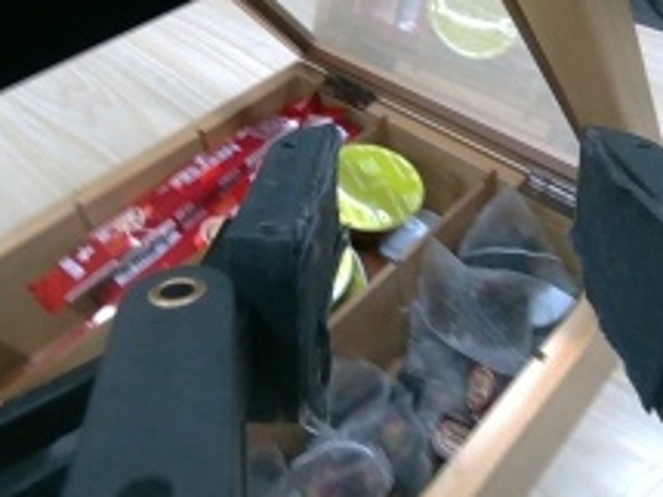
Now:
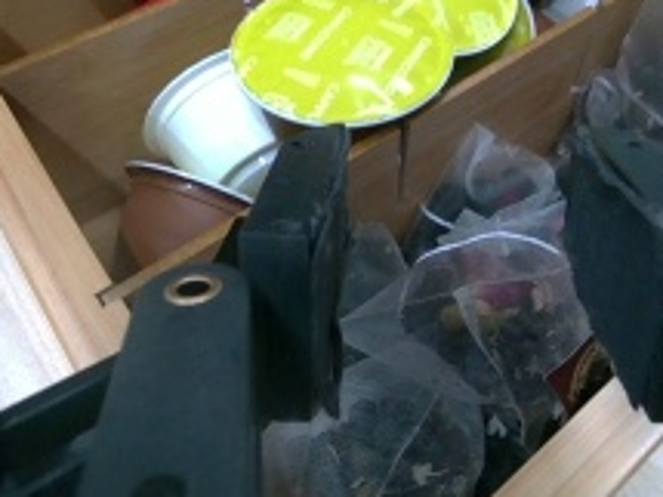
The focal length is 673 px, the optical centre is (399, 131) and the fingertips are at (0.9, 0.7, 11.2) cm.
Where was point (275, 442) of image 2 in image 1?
out of view
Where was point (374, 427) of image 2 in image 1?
out of view
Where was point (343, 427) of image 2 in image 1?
out of view
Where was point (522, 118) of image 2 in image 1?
[368, 340]
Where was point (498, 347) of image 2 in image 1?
out of view
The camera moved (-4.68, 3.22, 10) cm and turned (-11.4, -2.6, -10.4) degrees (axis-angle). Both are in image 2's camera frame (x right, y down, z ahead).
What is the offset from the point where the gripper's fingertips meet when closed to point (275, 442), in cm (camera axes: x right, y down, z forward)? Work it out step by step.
Same point in image 1: out of view, so can't triangulate
Estimated depth ≈ 12.0 cm
Right of the camera = (x − centre x) × depth / focal length = (275 − 399) × 12.0 / 673 = -2.2 cm
Down from the camera = (y − centre y) × depth / focal length = (442 − 131) × 12.0 / 673 = 5.5 cm
From the fingertips = (right, down, depth) − fingertips = (-2.2, 5.5, 12.0) − (0.9, 0.7, 11.2) = (-3.1, 4.8, 0.8) cm
Between the fingers? no
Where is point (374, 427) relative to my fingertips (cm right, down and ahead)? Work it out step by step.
Same point in image 1: out of view, so can't triangulate
Estimated depth ≈ 11.8 cm
Right of the camera = (x − centre x) × depth / focal length = (374 − 399) × 11.8 / 673 = -0.4 cm
Down from the camera = (y − centre y) × depth / focal length = (427 − 131) × 11.8 / 673 = 5.2 cm
From the fingertips = (right, down, depth) − fingertips = (-0.4, 5.2, 11.8) − (0.9, 0.7, 11.2) = (-1.3, 4.5, 0.6) cm
Between the fingers? no
